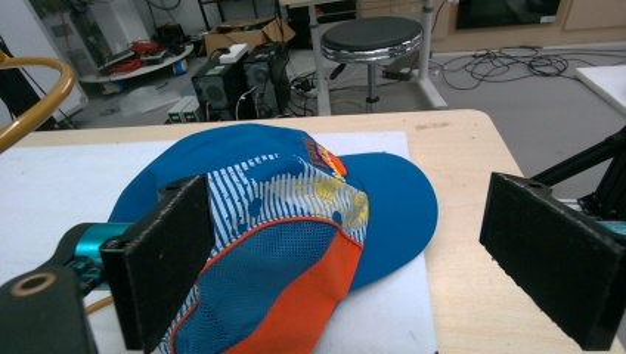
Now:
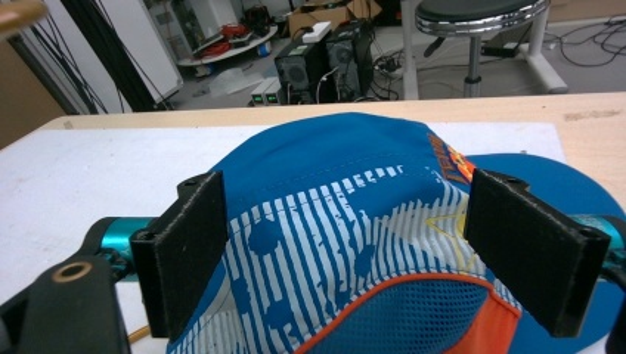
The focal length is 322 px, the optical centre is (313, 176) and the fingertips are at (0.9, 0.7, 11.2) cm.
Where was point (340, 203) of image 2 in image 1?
[239, 175]
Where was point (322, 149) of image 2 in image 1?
[230, 149]
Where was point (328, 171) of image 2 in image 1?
[232, 158]
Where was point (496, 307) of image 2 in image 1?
[344, 241]
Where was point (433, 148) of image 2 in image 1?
[305, 146]
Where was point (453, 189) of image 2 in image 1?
[311, 167]
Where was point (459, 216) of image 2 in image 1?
[317, 184]
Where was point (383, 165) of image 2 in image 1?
[266, 154]
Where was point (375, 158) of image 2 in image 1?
[261, 149]
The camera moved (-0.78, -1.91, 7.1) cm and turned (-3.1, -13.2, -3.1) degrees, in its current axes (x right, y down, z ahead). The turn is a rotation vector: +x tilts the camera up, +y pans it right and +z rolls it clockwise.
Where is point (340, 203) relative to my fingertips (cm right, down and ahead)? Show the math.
In image 1: (239, 175)
Lens distortion: small
With the camera's turn undone = (239, 175) rotated by (3.1, 13.2, 3.1) degrees = (315, 156)
Disparity in y = 156 - 203 = -47 px
Pixels from centre = 156 - 176 = -20 px
Depth = (focal length * move down - pixels from centre * move ahead) / disparity = (322 * (-1.91) - (-20) * 7.1) / (-47) = (-615.02 - (-142)) / (-47) = -473.02 / (-47) = 10.1 cm
Right of the camera = (x - centre x) * depth / focal length = (340 - 313) * 10.1 / 322 = 0.8 cm
Down from the camera = (y - centre y) * depth / focal length = (203 - 176) * 10.1 / 322 = 0.8 cm
Offset = (right, down, depth) - fingertips = (0.8, 0.8, 10.1) - (0.9, 0.7, 11.2) = (-0.1, 0.1, -1.1) cm
Between the fingers? yes
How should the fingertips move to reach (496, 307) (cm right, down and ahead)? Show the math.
In image 1: (344, 241)
Lens distortion: small
With the camera's turn undone = (344, 241) rotated by (3.1, 13.2, 3.1) degrees = (418, 229)
Disparity in x = 418 - 496 = -78 px
Pixels from centre = 418 - 313 = 105 px
Depth = (focal length * move right - pixels from centre * move ahead) / disparity = (322 * (-0.78) - 105 * 7.1) / (-78) = (-251.16 - 745.5) / (-78) = -996.66 / (-78) = 12.8 cm
Right of the camera ~ 7.4 cm
Down from the camera ~ 5.3 cm
Offset = (right, down, depth) - fingertips = (7.4, 5.3, 12.8) - (0.9, 0.7, 11.2) = (6.5, 4.6, 1.6) cm
Between the fingers? no
